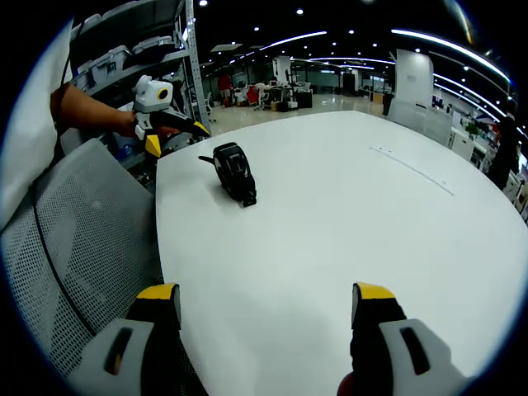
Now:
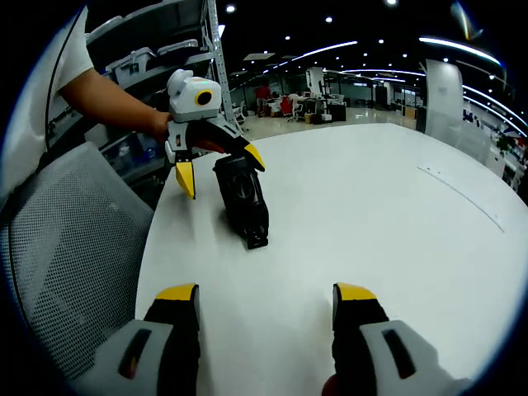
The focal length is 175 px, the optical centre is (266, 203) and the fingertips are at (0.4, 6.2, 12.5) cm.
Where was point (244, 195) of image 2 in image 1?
[240, 169]
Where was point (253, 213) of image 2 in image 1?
[244, 182]
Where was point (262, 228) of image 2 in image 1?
[251, 193]
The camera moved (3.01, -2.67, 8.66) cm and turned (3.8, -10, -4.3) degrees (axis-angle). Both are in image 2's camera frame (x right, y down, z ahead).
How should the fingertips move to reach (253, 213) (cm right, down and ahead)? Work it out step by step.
Match in image 1: (244, 182)
Lens distortion: small
Without the rotation = (244, 182) rotated by (-3.8, 10, 4.3) degrees = (276, 193)
Disparity in x = 276 - 253 = 23 px
Pixels from centre = 276 - 266 = 10 px
Depth = (focal length × move right - pixels from centre × move ahead) / disparity = (175 × 3.01 - 10 × 8.66) / 23 = (526.75 - 86.6) / 23 = 440.15 / 23 = 19.1 cm
Right of the camera = (x - centre x) × depth / focal length = (253 - 266) × 19.1 / 175 = -1.4 cm
Down from the camera = (y - centre y) × depth / focal length = (213 - 203) × 19.1 / 175 = 1.1 cm
Offset = (right, down, depth) - fingertips = (-1.4, 1.1, 19.1) - (0.4, 6.2, 12.5) = (-1.8, -5.1, 6.6) cm
Between the fingers? no
